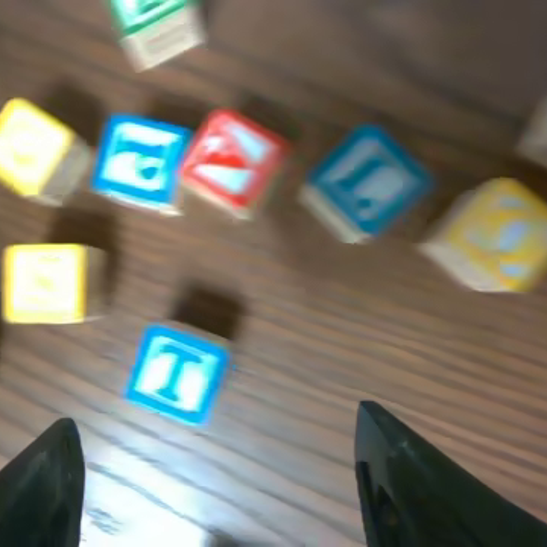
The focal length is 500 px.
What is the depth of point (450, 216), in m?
0.19
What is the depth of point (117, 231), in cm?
21.9
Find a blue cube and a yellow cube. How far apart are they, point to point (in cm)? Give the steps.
Blue cube: at (183, 356), depth ~ 18.2 cm
Yellow cube: at (50, 272), depth ~ 19.0 cm
Gap across the image ~ 6.0 cm
Depth gap = 19.0 - 18.2 = 0.8 cm
Distance = sqrt(gap across the image**2 + depth gap**2) = sqrt(6.0**2 + 0.8**2) = 6.1 cm
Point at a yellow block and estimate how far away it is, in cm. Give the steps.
Pixel: (28, 142)
Edge pixels: (0, 182), (45, 115)
Size in pixels = sqrt((45 - 0)**2 + (182 - 115)**2) = 81 px
Physical size ~ 3.2 cm
Depth = focal length * physical size / size in pixels = 500 * 3.2 / 81 = 19.8 cm
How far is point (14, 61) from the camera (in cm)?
22.8
